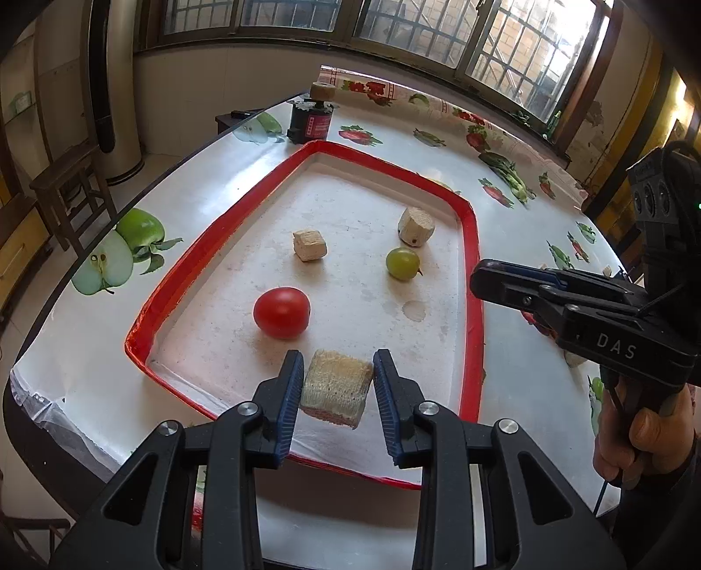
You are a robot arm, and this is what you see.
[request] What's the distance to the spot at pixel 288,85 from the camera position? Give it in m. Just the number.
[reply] 1.113
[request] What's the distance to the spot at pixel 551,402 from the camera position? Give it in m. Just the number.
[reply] 0.180
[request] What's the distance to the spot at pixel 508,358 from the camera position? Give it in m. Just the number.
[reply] 0.200
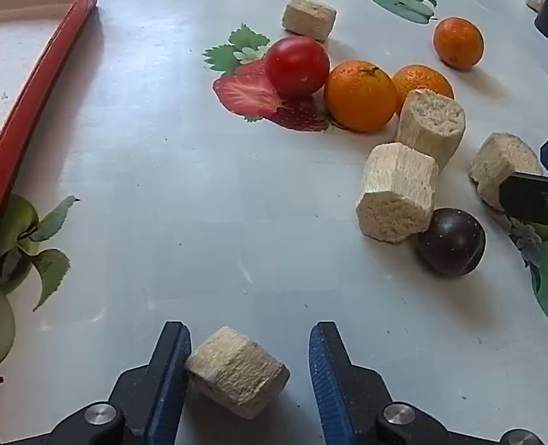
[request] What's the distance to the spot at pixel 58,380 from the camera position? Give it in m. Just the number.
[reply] 0.112
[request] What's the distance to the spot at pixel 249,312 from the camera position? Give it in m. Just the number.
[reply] 0.137
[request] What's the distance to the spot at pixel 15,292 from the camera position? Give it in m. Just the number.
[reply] 0.124
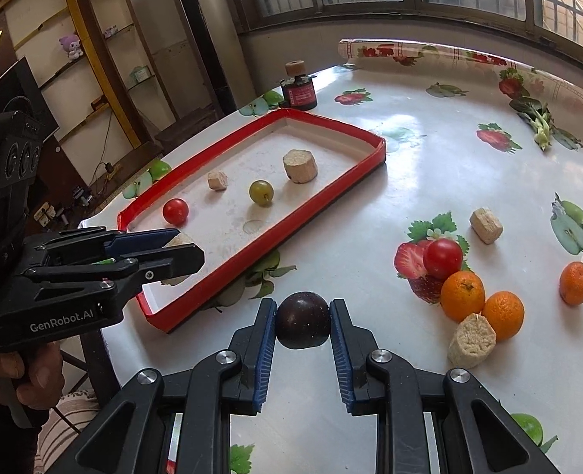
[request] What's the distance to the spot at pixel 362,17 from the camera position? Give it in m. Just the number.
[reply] 1.035
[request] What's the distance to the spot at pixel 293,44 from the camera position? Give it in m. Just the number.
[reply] 1.470
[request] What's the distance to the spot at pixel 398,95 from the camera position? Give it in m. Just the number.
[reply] 0.412
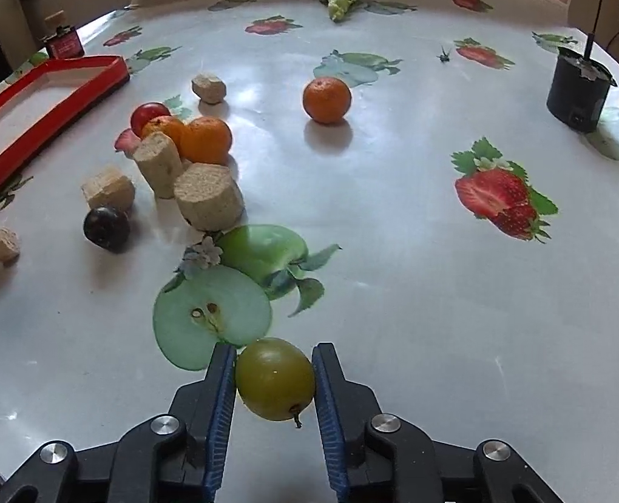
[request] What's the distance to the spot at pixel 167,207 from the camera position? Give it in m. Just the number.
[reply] 0.219
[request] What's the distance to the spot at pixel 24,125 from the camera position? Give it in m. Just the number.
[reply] 0.320
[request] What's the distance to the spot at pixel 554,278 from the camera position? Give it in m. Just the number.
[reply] 0.176
